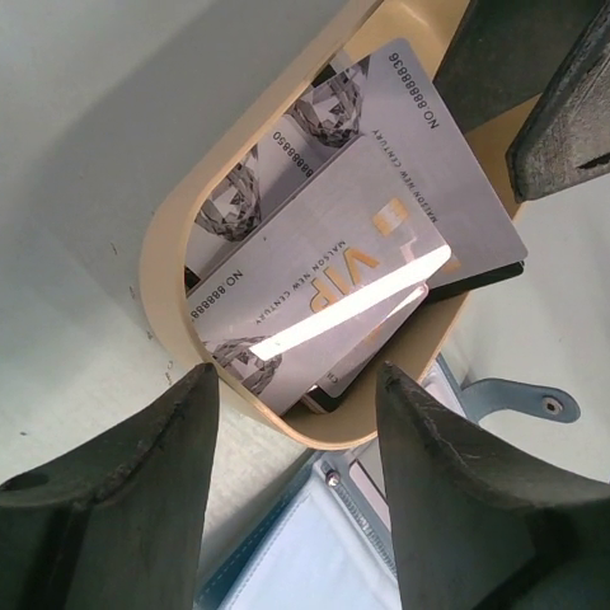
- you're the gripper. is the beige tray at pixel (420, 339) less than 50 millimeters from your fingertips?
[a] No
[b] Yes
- a
